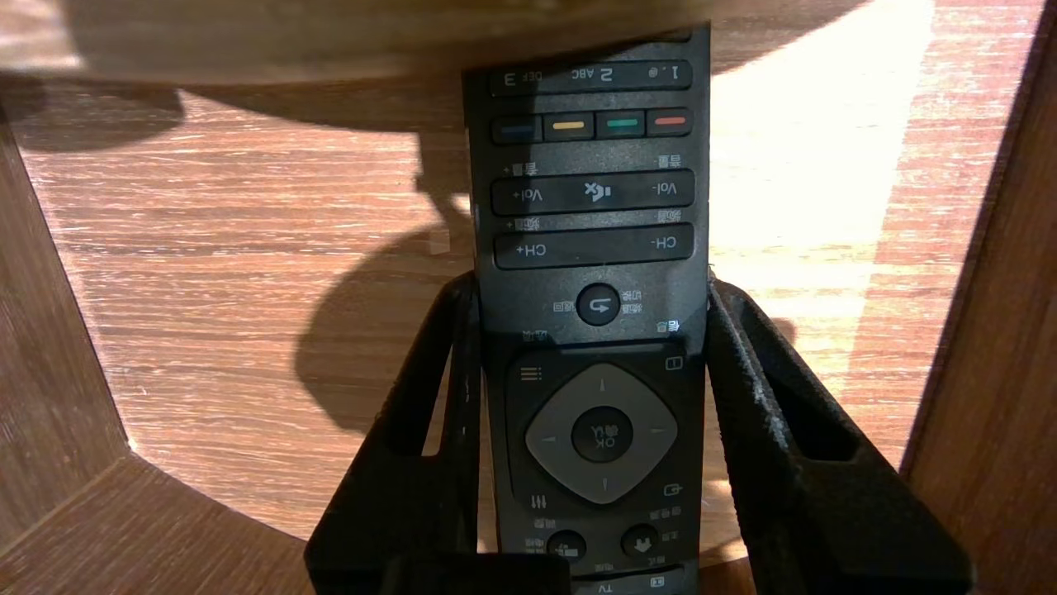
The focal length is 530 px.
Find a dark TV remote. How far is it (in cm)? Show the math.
Location: (585, 122)
Opposite edges: (481, 311), (705, 311)
Size in the image = 705 - 481 = 224 px
Real size ≈ 3.5 cm
Distance from the camera = focal length * real size / size in the image = 530 * 3.5 / 224 = 8.3 cm
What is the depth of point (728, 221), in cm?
13.0
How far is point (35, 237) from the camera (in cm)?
15.0
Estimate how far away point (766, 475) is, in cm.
6.2
